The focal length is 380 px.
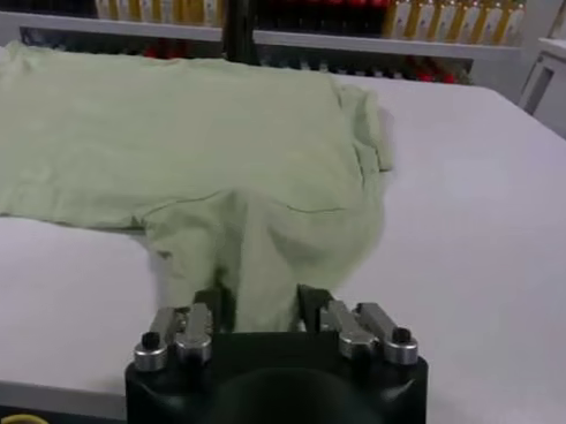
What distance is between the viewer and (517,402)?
0.638 feet

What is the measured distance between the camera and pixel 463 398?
0.629 feet

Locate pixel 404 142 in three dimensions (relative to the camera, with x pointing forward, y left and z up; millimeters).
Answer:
(422, -129, 75)

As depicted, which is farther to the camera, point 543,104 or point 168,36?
point 543,104

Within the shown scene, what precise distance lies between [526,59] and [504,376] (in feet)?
4.613

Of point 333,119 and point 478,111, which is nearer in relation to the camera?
point 333,119

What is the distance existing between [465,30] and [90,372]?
146.0 cm

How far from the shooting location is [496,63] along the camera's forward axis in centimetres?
147.1

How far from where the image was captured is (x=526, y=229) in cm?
31.5

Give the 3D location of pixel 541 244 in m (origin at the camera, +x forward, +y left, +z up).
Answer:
(0.302, -0.194, -0.025)

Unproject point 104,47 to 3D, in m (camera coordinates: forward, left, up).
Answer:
(1.339, 0.649, 0.595)

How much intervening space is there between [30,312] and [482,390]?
0.243 m

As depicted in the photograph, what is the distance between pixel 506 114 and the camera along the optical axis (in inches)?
21.43

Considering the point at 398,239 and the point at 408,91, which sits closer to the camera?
the point at 398,239

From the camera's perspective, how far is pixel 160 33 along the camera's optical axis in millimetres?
1232

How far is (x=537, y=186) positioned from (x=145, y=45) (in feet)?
4.337

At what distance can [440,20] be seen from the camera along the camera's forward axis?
1.271 meters

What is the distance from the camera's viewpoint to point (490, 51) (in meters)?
1.296

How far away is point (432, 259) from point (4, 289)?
27.5cm

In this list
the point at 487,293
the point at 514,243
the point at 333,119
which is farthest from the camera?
the point at 333,119

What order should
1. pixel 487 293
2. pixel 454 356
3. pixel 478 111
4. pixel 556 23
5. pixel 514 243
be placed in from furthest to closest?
pixel 556 23 > pixel 478 111 > pixel 514 243 > pixel 487 293 > pixel 454 356

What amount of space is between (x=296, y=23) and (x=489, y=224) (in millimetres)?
1131

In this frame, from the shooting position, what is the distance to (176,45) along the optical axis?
131.0 cm
